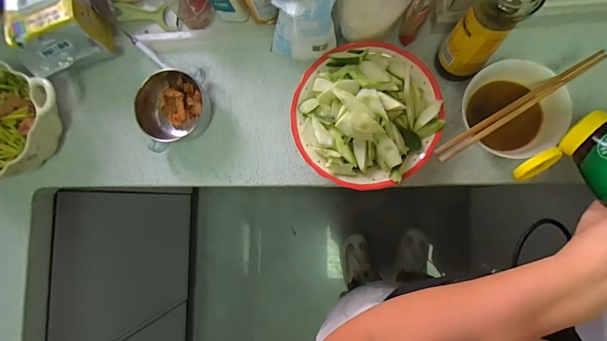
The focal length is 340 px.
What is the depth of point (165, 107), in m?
0.505
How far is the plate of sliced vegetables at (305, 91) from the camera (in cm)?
47.6
